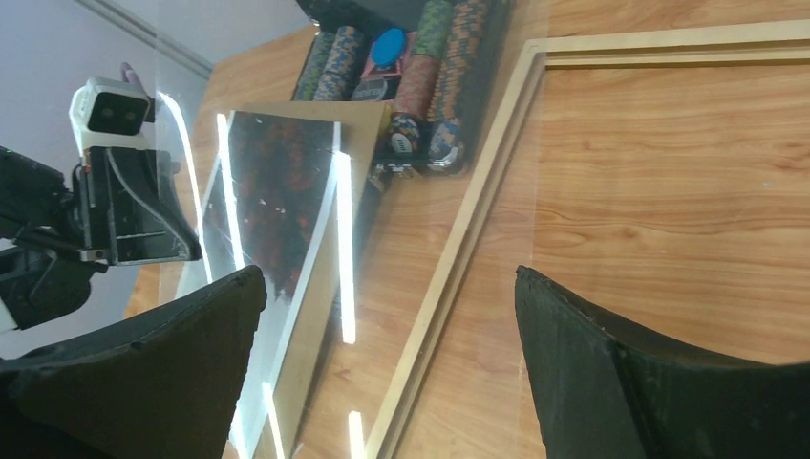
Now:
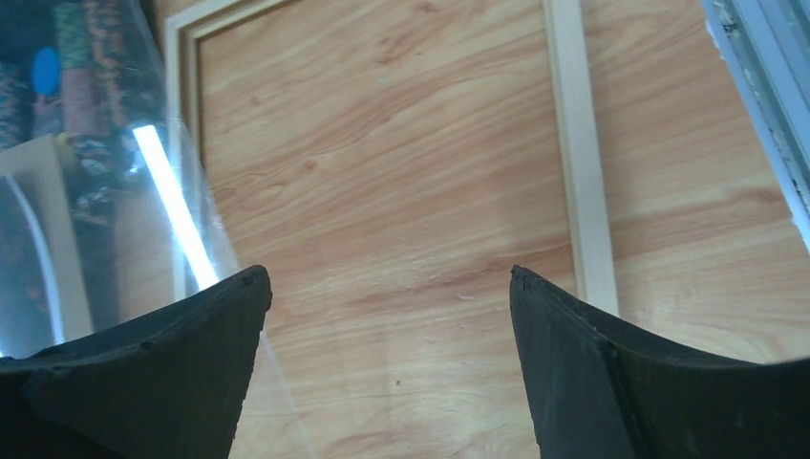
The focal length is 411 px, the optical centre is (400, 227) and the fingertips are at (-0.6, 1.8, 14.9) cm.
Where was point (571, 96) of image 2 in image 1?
out of view
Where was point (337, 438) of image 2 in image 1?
out of view
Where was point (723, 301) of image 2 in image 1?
out of view
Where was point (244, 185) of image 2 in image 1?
[539, 219]
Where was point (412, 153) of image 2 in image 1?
[781, 278]
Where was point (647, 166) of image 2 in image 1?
out of view
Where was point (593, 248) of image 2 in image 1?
out of view
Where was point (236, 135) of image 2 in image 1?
[550, 168]
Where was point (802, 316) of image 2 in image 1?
out of view
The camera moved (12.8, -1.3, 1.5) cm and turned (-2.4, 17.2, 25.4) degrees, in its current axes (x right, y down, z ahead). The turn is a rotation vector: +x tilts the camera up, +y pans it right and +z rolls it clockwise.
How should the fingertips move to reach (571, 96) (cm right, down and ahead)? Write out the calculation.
In image 1: out of view, so can't triangulate
Depth by eye ≈ 22.7 cm
Right of the camera = (x - centre x) × depth / focal length = (571 - 400) × 22.7 / 411 = 9.4 cm
Down from the camera = (y - centre y) × depth / focal length = (96 - 227) × 22.7 / 411 = -7.2 cm
Offset = (right, down, depth) - fingertips = (9.4, -7.2, 22.7) - (-0.6, 1.8, 14.9) = (10.0, -9.0, 7.8) cm
Would the fingertips close on that exact spot? no
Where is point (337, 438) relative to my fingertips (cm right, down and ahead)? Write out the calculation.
In image 1: out of view, so can't triangulate
Depth by eye ≈ 29.6 cm
Right of the camera = (x - centre x) × depth / focal length = (337 - 400) × 29.6 / 411 = -4.5 cm
Down from the camera = (y - centre y) × depth / focal length = (438 - 227) × 29.6 / 411 = 15.2 cm
Offset = (right, down, depth) - fingertips = (-4.5, 15.2, 29.6) - (-0.6, 1.8, 14.9) = (-3.9, 13.4, 14.7) cm
Would the fingertips close on that exact spot? no
